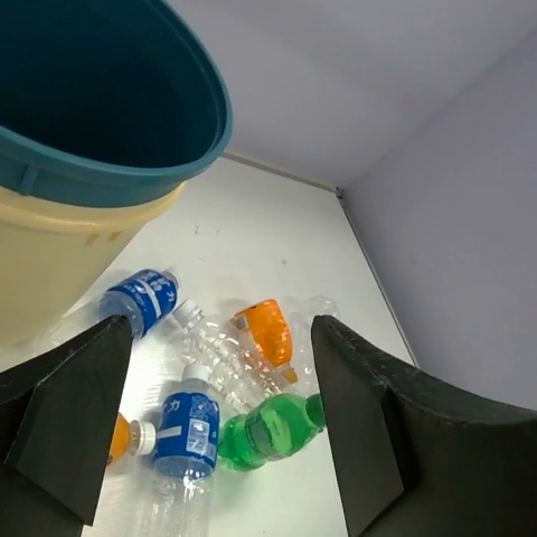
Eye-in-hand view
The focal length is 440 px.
Prompt: Looking from the camera, on which side of the green bottle @ <270, 427> would you fail to find the blue-label bottle @ <187, 431>, right or left? Answer in JSON.
Response: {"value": "right"}

Prompt: Sliding the green bottle @ <270, 427> away from the blue-label bottle @ <187, 431>? Push it right or left, as the camera sees it? Answer in JSON.
Response: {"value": "right"}

Prompt: Which direction, right or left, would you tug the bin @ <10, 263> to get it farther from the middle of the image? Answer in JSON.
Response: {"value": "left"}

